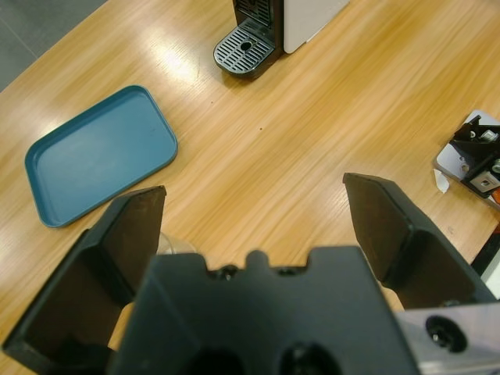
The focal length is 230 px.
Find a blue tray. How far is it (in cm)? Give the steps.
Position in the image: (98, 152)
Edges: (33, 194), (163, 115)
Size in the image = sqrt((163 - 33)^2 + (194 - 115)^2) = 152 px
Real size: about 24.4 cm
Distance from the camera = focal length * real size / size in the image = 230 * 24.4 / 152 = 36.9 cm
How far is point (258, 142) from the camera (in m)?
0.354
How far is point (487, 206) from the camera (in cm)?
29.3
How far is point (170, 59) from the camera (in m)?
0.417
